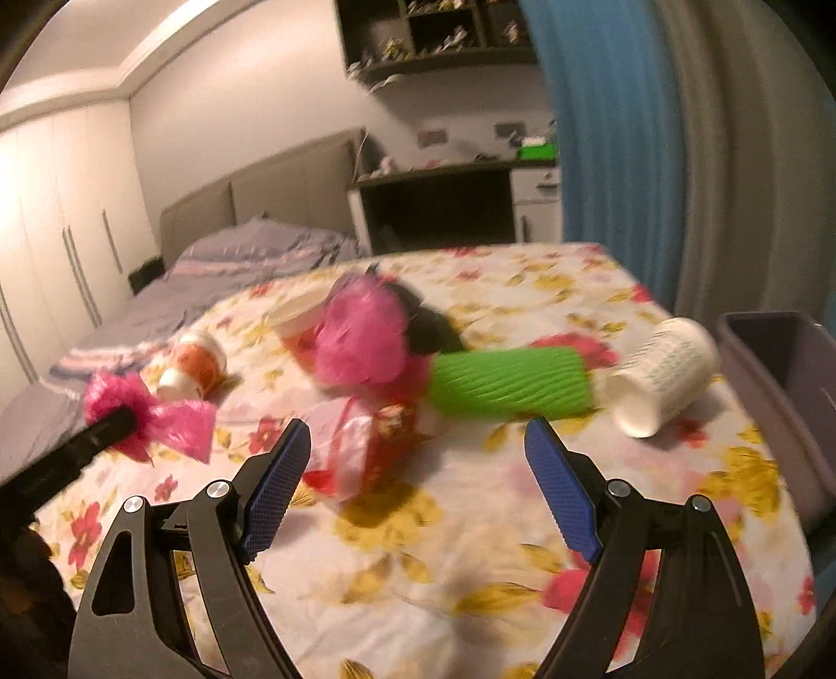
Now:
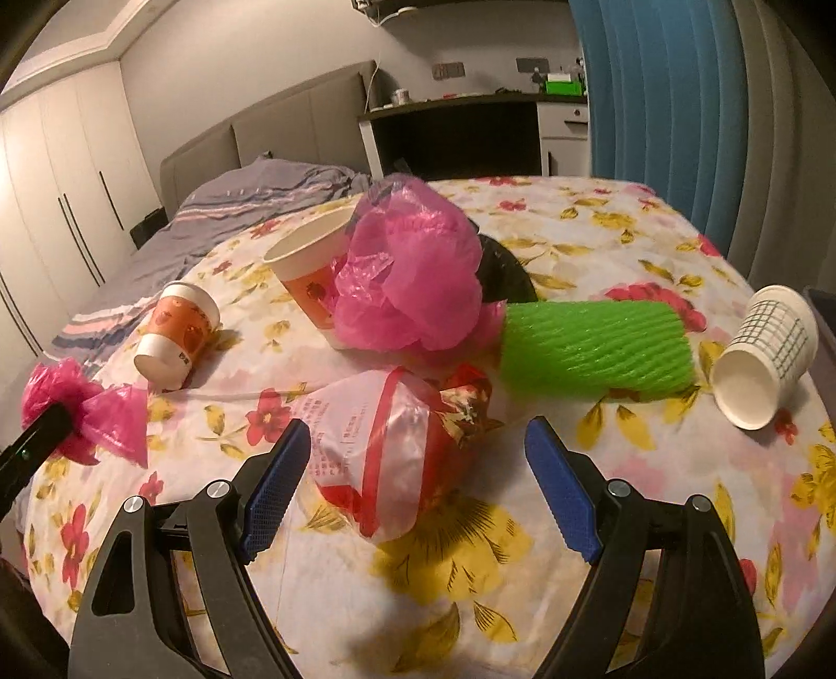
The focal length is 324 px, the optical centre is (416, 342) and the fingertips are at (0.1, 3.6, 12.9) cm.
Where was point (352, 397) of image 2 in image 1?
[324, 413]
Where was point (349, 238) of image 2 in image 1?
[326, 310]
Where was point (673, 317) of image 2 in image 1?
[572, 357]
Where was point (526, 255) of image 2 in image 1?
[471, 317]
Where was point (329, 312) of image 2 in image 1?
[313, 360]
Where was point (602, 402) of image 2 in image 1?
[509, 422]
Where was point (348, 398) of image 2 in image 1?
[322, 414]
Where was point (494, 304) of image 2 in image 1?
[429, 355]
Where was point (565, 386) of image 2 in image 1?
[481, 411]
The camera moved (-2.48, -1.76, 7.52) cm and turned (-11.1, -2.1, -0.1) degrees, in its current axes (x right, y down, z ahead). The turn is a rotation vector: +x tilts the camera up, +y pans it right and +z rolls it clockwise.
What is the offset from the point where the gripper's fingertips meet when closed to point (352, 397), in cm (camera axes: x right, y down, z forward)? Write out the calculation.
In image 1: (324, 413)
Lens distortion: small
With the camera's turn undone = (324, 413) rotated by (11.1, 2.1, 0.1) degrees = (339, 349)
Shift in y = 349 - 397 = -48 px
Pixels from centre = 349 - 342 = 7 px
Depth = (focal length * move down - pixels from centre * move ahead) / shift = (324 * (-1.76) - 7 * 7.52) / (-48) = (-570.24 - 52.64) / (-48) = -622.88 / (-48) = 13.0 cm
Right of the camera = (x - centre x) * depth / focal length = (352 - 416) * 13.0 / 324 = -2.6 cm
Down from the camera = (y - centre y) * depth / focal length = (397 - 342) * 13.0 / 324 = 2.2 cm
From the fingertips = (right, down, depth) - fingertips = (-2.6, 2.2, 13.0) - (0.1, 3.6, 12.9) = (-2.7, -1.4, 0.1) cm
If I closed now, would that point be between the fingertips? maybe
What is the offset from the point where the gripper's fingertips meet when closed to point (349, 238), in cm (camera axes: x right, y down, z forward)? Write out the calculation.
In image 1: (326, 310)
Lens distortion: too large to triangulate
Depth ≈ 15.5 cm
Right of the camera ≈ -3.4 cm
Down from the camera ≈ -5.2 cm
From the fingertips = (right, down, depth) - fingertips = (-3.4, -5.2, 15.5) - (0.1, 3.6, 12.9) = (-3.5, -8.8, 2.6) cm
If I closed now, would that point be between the fingertips? no
